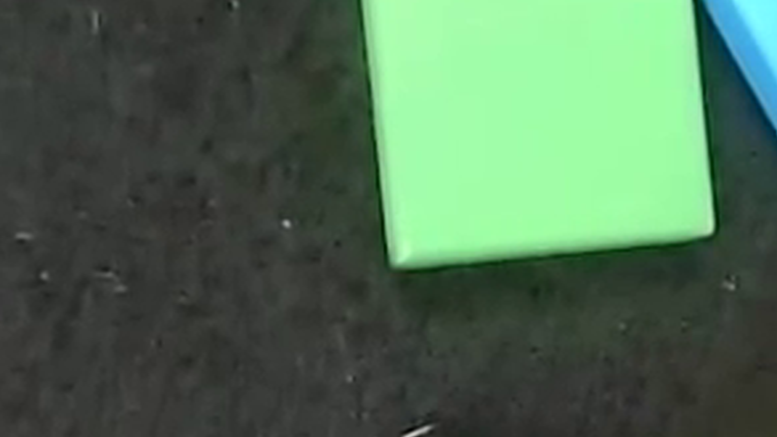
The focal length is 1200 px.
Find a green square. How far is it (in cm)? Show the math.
Position in the image: (529, 48)
Edges: (375, 102), (699, 70)
Size in pixels = √((699 − 375)² + (102 − 70)²) = 326 px
Real size ≈ 3.7 cm
Depth = focal length × real size / size in pixels = 1200 × 3.7 / 326 = 13.6 cm
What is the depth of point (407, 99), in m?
0.13
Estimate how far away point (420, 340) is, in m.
0.14
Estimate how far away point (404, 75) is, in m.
0.13
